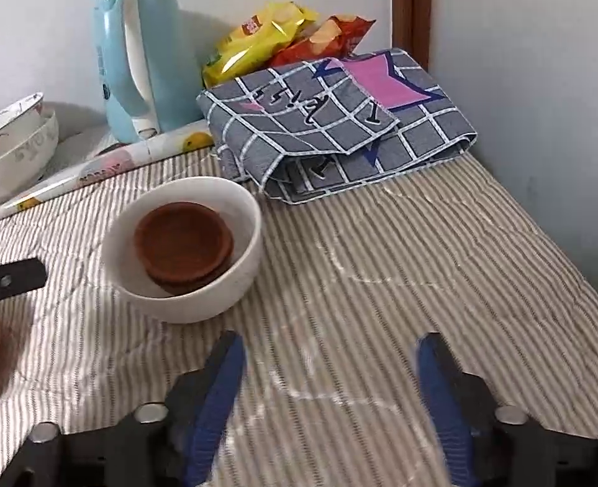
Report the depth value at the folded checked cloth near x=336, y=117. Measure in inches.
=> 15.6 inches.
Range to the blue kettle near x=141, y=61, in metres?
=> 0.384 metres.
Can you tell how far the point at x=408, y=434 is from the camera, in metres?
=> 0.207 metres.
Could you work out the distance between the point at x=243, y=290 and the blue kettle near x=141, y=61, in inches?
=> 12.1 inches.
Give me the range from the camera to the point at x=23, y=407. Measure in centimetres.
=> 23.0 centimetres.
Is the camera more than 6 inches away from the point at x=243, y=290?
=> Yep.
